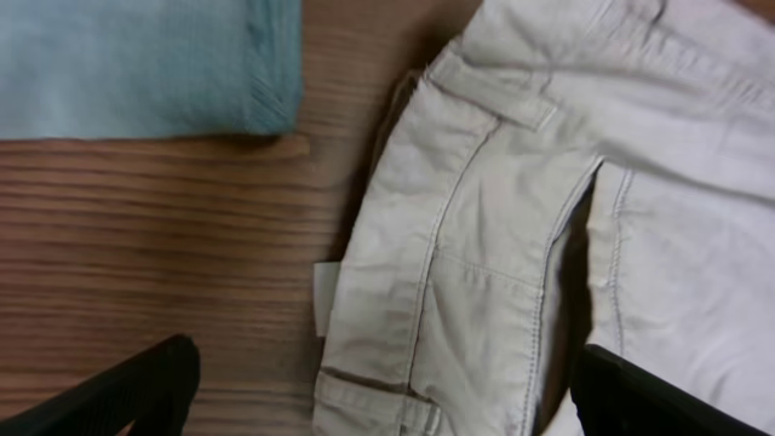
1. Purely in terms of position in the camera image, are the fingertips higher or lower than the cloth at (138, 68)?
Lower.
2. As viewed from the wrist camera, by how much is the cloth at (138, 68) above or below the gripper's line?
5.9 cm up.
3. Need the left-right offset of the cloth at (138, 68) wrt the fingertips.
9.0 cm left.
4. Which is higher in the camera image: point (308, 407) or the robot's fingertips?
The robot's fingertips.
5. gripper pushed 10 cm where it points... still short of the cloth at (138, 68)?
No.
